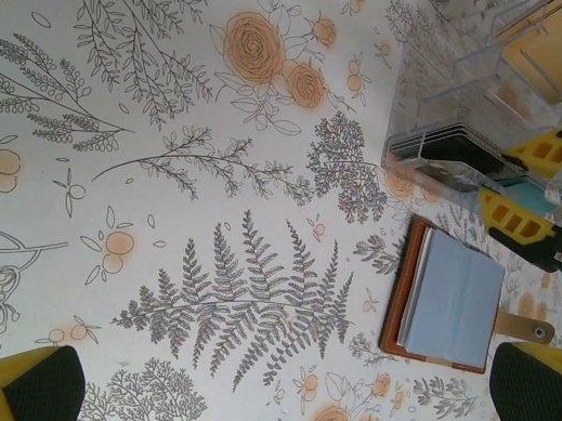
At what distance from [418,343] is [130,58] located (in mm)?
277

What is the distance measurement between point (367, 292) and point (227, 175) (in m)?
0.140

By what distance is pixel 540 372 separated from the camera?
0.251 ft

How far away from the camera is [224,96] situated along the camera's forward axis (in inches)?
8.96

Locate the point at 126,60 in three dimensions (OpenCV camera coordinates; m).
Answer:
(-0.073, -0.071, 0.196)

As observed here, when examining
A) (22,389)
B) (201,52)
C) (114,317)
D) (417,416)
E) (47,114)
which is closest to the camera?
(22,389)

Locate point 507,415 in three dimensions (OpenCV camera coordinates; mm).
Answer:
(49, 44, 90)

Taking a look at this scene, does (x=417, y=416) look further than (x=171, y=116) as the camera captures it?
Yes

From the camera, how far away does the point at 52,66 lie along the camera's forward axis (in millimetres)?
178

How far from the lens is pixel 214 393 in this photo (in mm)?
232

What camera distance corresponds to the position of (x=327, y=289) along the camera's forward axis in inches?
10.98

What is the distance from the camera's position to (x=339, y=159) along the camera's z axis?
0.919 feet

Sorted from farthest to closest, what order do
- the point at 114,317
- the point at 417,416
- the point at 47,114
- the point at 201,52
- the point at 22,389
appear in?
the point at 417,416
the point at 201,52
the point at 114,317
the point at 47,114
the point at 22,389

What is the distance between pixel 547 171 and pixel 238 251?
0.198 m

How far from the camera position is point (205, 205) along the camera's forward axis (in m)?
0.223

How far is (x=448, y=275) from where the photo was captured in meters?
0.343

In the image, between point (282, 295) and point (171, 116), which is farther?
point (282, 295)

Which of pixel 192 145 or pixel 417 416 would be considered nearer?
pixel 192 145

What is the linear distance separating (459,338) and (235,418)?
0.703 ft

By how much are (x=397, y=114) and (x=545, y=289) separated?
319mm

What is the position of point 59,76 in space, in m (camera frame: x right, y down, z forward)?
(-0.096, -0.058, 0.179)

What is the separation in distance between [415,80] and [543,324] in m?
0.253

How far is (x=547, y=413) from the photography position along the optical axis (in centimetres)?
7.5
